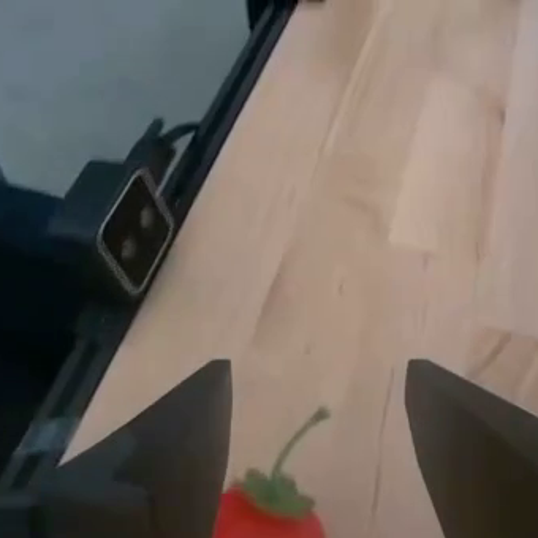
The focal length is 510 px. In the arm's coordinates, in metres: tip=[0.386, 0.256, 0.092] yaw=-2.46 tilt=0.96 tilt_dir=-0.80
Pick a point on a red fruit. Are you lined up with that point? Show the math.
Red fruit: pixel (269, 530)
Where the gripper would land if lowered straight down: (340, 486)
Gap right in the image ~ -0.021 m
Gap up in the image ~ -0.020 m
Image right, in the arm's axes = (cos(yaw), sin(yaw)) = (cos(-2.46), sin(-2.46)) = (-0.777, -0.630)
Image up, in the arm's axes = (-sin(yaw), cos(yaw)) = (0.630, -0.777)
Move = gap right * image right + gap up * image up = -0.021 * (-0.777, -0.630) + (-0.020) * (0.630, -0.777) = (0.004, 0.029) m
Goal = tip + move = (0.386, 0.256) + (0.004, 0.029) = (0.390, 0.285) m
Length of the move = sqrt(0.004**2 + 0.029**2) = 0.029 m
Lined up (within 0.02 m)? 0.029 >= 0.02, so no
